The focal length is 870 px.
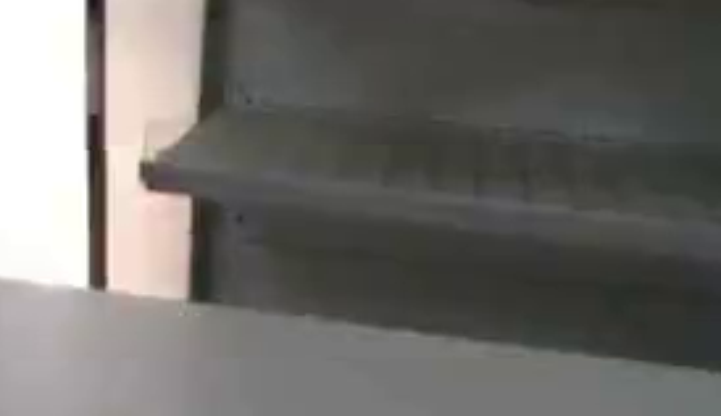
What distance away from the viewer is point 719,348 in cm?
141.1

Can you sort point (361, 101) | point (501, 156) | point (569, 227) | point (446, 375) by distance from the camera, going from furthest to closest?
point (361, 101) > point (501, 156) > point (569, 227) > point (446, 375)

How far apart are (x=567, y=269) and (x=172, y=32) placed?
82.6cm

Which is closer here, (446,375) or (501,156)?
(446,375)

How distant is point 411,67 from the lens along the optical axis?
4.530ft

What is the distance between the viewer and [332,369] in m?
0.462

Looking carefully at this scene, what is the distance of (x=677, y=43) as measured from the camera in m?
1.324

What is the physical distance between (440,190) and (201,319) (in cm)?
59.6

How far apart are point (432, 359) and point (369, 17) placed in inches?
37.73

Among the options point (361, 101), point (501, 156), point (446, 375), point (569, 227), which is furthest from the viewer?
point (361, 101)

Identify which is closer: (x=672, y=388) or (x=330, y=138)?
(x=672, y=388)

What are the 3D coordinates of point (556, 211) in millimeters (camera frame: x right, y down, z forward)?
(227, 6, 1028)

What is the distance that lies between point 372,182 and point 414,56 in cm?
37.9

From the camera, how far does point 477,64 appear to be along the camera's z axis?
1368mm

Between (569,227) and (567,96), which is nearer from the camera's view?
(569,227)

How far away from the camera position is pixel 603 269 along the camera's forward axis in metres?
1.395

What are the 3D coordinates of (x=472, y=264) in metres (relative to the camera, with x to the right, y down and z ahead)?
(0.180, 0.093, 1.420)

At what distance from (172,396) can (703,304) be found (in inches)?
45.82

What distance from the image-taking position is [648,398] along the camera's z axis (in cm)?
46.5

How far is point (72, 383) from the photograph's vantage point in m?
0.422

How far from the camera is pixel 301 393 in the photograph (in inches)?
17.07

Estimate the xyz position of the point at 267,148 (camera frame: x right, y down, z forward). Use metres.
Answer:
(-0.127, -0.078, 1.182)

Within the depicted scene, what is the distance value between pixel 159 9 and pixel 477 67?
0.621 metres
